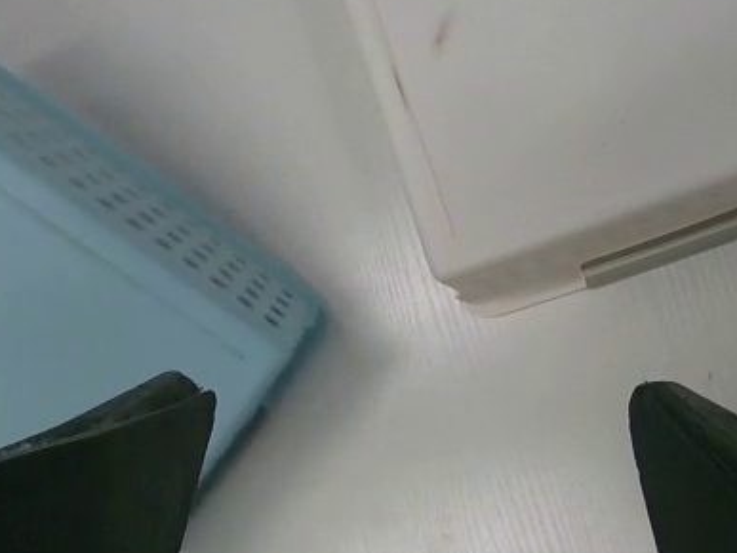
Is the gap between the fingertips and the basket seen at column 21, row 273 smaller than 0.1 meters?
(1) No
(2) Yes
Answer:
(1)
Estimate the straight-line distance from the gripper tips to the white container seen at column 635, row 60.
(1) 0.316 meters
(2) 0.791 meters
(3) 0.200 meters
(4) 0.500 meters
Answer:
(3)
